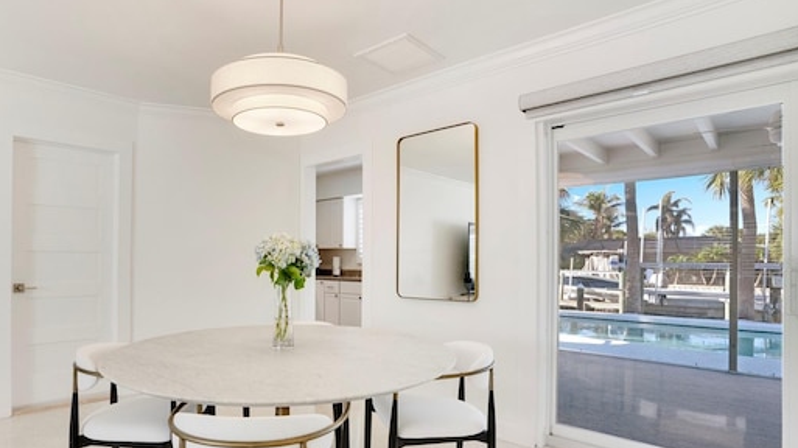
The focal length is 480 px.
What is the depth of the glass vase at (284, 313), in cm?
213.7
